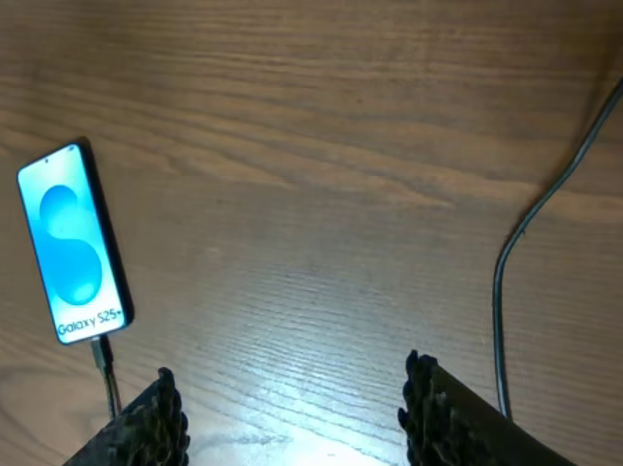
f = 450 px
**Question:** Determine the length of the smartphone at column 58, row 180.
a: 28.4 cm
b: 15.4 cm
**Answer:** b

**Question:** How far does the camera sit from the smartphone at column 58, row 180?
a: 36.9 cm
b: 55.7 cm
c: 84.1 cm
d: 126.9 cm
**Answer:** a

